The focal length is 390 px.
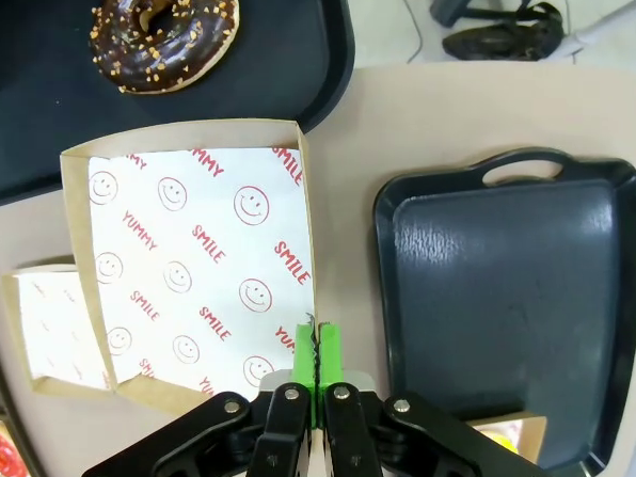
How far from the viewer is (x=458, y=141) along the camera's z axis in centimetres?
32.1

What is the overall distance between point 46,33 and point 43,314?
0.322 m

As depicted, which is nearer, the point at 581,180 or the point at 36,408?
the point at 581,180

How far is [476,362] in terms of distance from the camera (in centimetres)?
33.8

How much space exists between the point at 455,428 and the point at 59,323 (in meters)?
0.422

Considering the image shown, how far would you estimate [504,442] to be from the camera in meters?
0.321

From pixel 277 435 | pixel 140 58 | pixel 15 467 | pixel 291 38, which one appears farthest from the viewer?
pixel 15 467

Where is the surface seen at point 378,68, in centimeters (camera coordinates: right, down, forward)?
(5.3, -14.9, 31.7)

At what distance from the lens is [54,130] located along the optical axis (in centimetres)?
33.1

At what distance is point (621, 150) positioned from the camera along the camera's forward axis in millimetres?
316

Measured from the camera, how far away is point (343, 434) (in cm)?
8.2

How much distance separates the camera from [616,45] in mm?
974

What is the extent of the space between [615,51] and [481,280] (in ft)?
4.364

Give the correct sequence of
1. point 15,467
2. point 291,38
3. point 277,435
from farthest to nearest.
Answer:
point 15,467 → point 291,38 → point 277,435

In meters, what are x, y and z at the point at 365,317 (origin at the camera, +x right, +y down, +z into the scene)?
(0.043, 0.071, 0.342)

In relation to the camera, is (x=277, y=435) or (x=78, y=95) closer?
(x=277, y=435)

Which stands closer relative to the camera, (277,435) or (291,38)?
(277,435)

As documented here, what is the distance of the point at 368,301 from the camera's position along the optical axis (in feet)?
1.116

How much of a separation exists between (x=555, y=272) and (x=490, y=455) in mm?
319

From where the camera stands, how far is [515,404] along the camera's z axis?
34.4 centimetres

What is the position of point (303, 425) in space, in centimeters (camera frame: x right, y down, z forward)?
(-0.3, 4.6, 8.9)

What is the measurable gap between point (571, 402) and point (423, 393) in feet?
0.617

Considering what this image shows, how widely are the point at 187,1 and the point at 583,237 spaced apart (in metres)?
0.428
